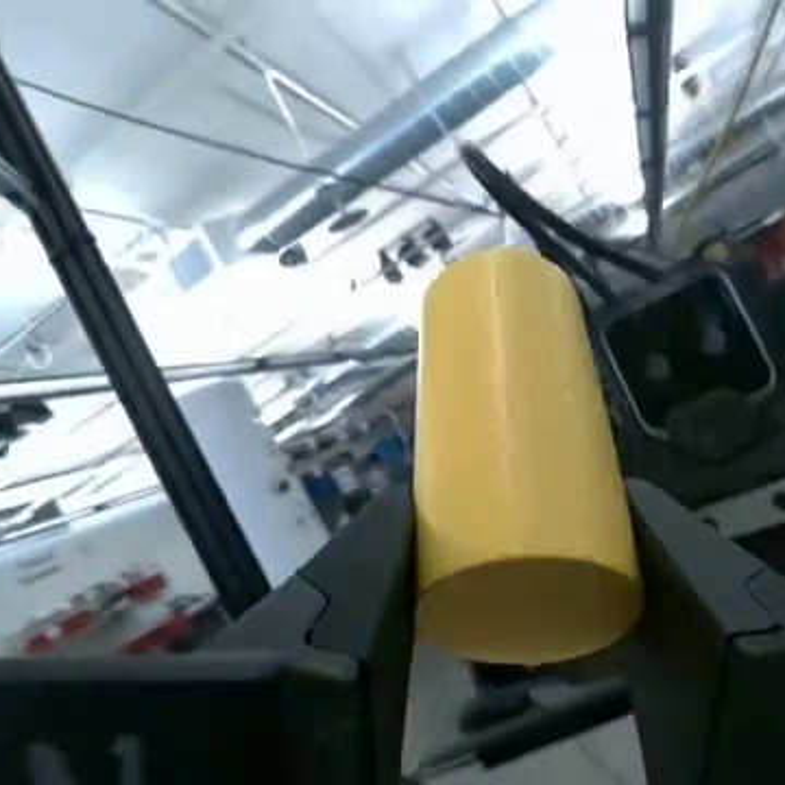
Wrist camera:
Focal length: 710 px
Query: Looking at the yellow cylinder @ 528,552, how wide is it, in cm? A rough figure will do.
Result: 3 cm
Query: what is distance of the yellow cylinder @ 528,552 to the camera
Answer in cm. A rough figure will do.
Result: 8 cm
